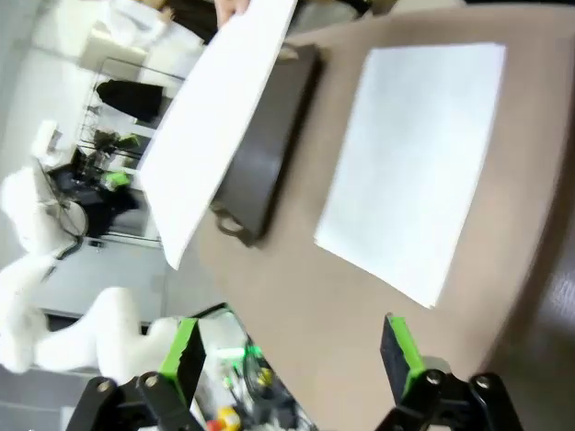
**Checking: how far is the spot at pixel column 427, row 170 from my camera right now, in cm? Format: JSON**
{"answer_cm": 34.4}

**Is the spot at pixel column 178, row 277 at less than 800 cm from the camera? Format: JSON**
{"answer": true}

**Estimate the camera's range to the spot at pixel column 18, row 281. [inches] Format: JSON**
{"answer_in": 23.5}

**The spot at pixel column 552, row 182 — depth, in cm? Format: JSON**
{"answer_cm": 22.4}

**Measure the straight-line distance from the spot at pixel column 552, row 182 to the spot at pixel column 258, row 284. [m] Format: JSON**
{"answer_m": 0.489}

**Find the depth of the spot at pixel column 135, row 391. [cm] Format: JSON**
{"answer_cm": 8.8}

